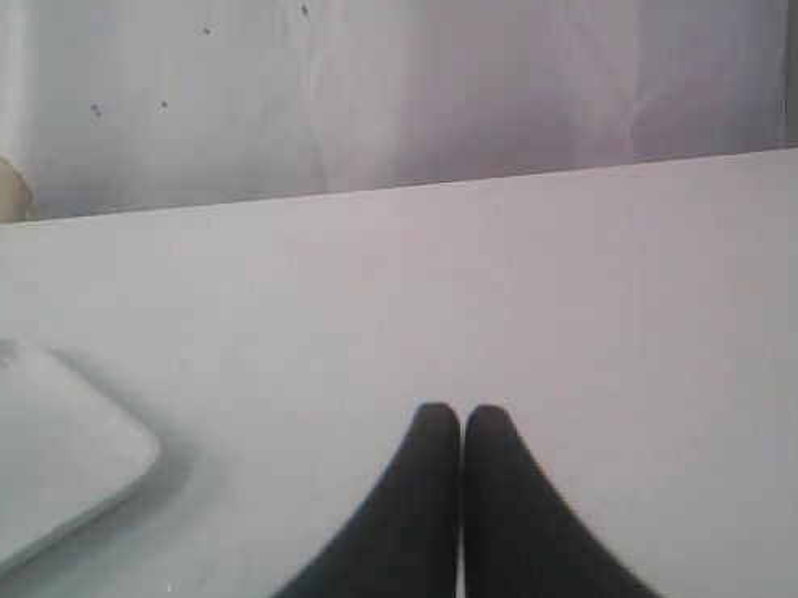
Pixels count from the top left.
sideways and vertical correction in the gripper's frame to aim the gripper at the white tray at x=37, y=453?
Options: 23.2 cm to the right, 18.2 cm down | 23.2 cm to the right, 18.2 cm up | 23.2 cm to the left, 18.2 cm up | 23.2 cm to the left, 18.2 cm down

23.2 cm to the left, 18.2 cm down

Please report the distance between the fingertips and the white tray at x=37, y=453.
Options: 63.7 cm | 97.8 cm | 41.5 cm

41.5 cm

